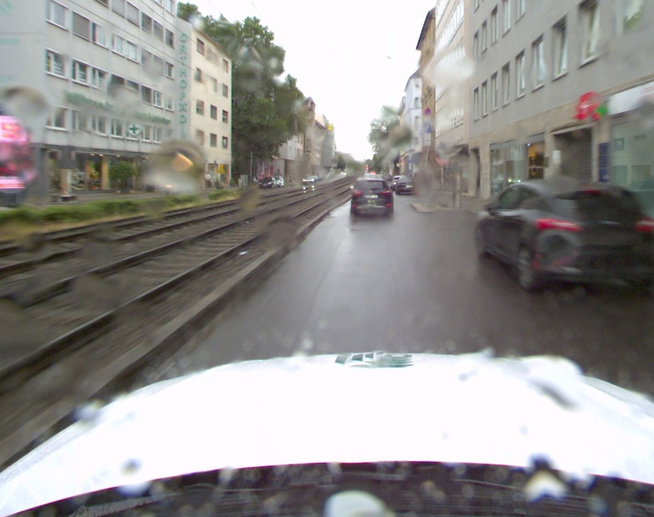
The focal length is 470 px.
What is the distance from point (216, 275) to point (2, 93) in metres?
29.1

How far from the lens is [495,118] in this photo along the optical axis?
22.3m

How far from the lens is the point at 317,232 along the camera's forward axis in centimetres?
1324

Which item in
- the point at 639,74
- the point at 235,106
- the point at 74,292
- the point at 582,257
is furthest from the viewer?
the point at 235,106

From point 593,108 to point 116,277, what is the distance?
11.5 m

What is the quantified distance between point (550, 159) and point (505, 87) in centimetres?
729

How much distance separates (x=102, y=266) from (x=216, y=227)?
6045 millimetres

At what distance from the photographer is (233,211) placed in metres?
22.5

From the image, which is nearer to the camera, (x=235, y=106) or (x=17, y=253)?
(x=17, y=253)

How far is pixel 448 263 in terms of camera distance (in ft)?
26.9

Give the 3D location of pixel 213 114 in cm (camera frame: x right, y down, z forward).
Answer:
(-1313, -1674, 5451)

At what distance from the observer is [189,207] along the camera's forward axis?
71.8ft

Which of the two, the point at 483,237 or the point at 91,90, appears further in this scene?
the point at 91,90

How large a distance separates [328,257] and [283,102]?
5907 cm

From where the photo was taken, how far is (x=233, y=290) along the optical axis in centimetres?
652

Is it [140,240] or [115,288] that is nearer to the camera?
[115,288]

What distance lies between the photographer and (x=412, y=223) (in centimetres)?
1463

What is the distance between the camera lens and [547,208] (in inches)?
226

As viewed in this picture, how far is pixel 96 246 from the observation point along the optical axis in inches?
410

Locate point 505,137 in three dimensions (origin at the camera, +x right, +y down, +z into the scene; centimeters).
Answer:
(834, -551, 2054)

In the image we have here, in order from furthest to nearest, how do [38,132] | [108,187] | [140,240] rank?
[108,187] → [38,132] → [140,240]

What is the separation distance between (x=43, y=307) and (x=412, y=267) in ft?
17.2

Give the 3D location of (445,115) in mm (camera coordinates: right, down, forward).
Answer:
(9768, -11447, 36284)
